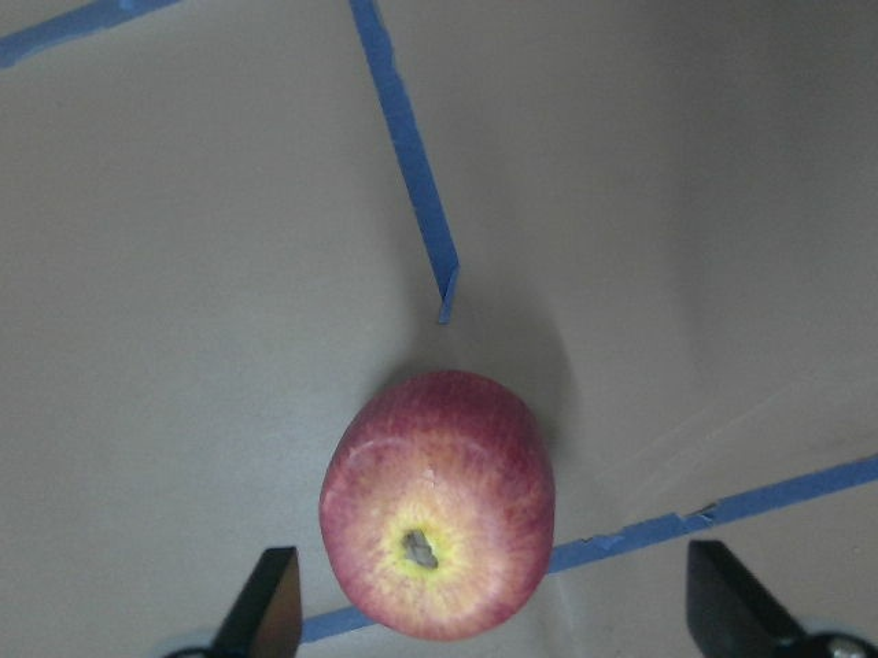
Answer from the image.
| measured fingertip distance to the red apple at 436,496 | 2.2 cm |
